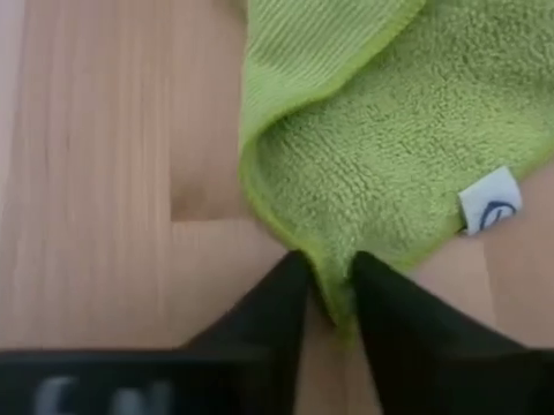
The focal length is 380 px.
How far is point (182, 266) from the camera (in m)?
0.095
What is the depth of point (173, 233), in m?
0.097
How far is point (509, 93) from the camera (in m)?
0.112
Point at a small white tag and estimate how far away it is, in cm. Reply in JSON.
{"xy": [491, 198], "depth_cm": 10.4}
